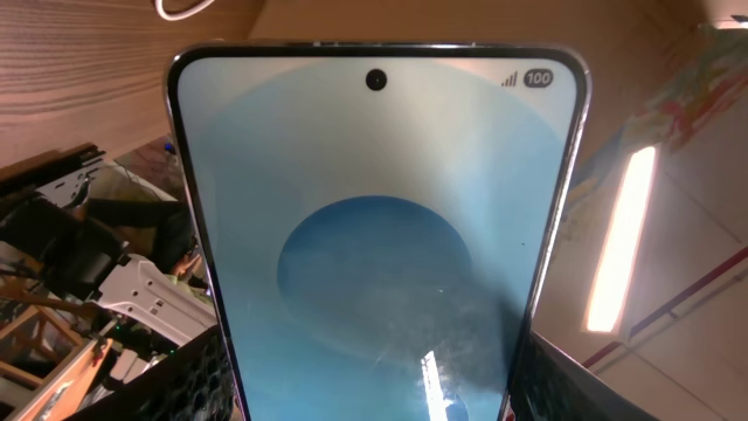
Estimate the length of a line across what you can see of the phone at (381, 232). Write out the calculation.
True size ≈ 7.0 cm
Edge pixels: (198, 232), (553, 232)
Size in the image = 553 - 198 = 355 px
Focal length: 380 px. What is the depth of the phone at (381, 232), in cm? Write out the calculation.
Depth = focal length · true size / size in the image = 380 · 7.0 / 355 = 7.5 cm
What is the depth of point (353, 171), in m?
0.069
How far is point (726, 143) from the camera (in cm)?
203.9
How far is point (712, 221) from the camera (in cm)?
200.4
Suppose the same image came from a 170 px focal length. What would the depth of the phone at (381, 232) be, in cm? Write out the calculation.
Depth = focal length · true size / size in the image = 170 · 7.0 / 355 = 3.4 cm
